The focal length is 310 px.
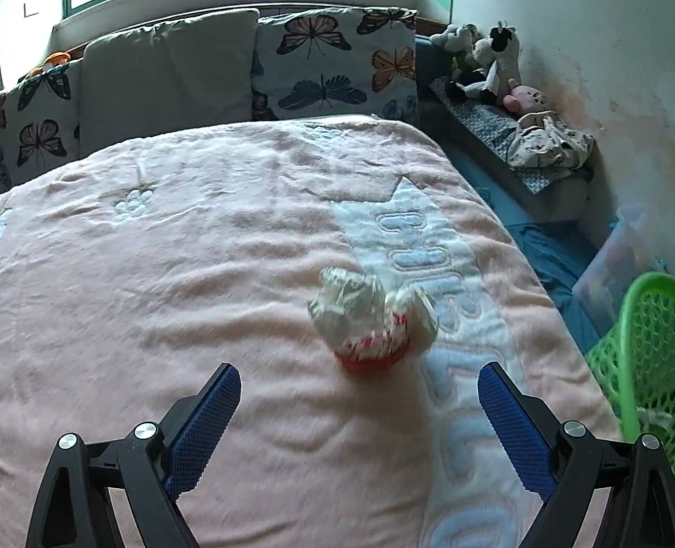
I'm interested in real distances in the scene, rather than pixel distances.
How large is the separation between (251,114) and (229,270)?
2.718ft

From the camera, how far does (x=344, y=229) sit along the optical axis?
237mm

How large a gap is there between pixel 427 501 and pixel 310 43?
103.5cm

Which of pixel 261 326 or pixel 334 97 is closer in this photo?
pixel 261 326

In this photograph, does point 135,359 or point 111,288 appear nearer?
point 135,359

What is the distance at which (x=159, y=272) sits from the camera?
0.194 metres

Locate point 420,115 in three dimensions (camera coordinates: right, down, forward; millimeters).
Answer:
(313, -618, 1072)

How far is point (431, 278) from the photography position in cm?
21.6

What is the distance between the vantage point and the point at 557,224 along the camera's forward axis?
0.787 metres

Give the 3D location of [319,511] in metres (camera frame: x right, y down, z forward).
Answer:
(-0.011, 0.113, 0.117)

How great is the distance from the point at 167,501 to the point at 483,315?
0.679 feet

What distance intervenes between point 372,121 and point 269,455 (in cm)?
36.7

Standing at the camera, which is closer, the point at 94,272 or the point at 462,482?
the point at 462,482

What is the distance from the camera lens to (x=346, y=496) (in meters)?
0.123

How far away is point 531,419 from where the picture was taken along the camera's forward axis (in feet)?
0.226

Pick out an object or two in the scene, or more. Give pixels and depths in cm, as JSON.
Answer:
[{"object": "crumpled white-and-red wrapper", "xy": [372, 323], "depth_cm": 13.7}]

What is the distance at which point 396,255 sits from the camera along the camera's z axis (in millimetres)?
227

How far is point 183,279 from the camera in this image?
7.55 inches
